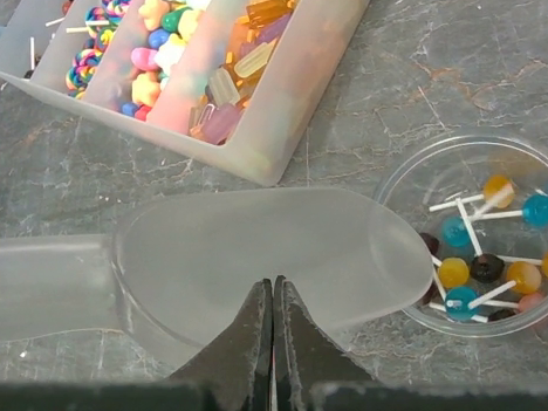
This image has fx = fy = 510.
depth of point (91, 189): 40.0 cm.
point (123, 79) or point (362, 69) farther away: Point (123, 79).
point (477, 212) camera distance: 25.0 cm.
